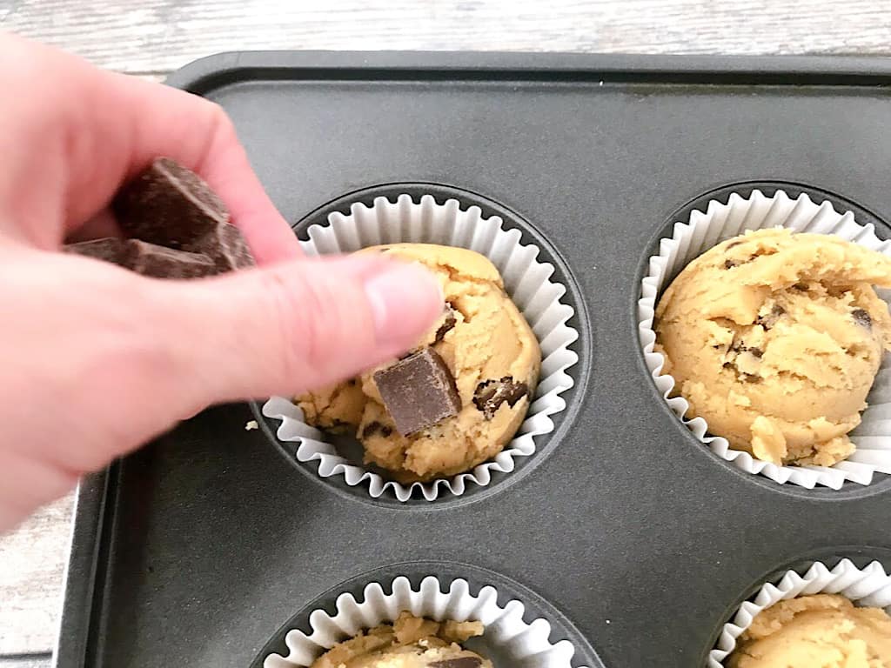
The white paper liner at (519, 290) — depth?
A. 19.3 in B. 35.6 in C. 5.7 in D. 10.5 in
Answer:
D
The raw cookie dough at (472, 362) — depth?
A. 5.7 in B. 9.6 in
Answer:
B
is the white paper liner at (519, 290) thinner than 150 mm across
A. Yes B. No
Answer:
A
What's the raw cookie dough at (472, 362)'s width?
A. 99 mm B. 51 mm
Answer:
B
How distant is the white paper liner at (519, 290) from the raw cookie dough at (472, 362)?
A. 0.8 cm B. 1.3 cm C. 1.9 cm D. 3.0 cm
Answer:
D
